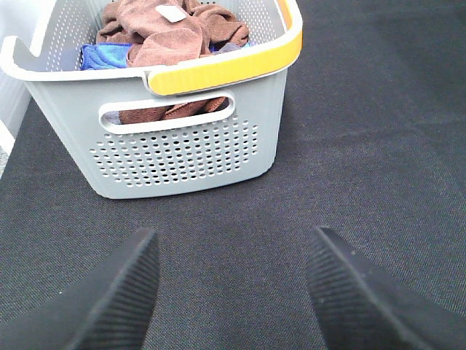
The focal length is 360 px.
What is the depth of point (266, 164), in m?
0.430
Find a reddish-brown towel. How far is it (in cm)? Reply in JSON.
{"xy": [171, 30], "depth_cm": 47.6}
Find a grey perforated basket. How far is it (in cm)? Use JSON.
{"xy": [183, 156], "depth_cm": 37.4}
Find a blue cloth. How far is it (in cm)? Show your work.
Pixel: (103, 55)
Edge pixels: (81, 56), (127, 56)
Span in the image = 127 - 81 = 46 px
Actual span ≈ 6.5 cm
Depth = focal length * actual span / span in the image = 360 * 6.5 / 46 = 50.9 cm
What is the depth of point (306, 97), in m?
0.541
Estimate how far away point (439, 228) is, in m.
0.392
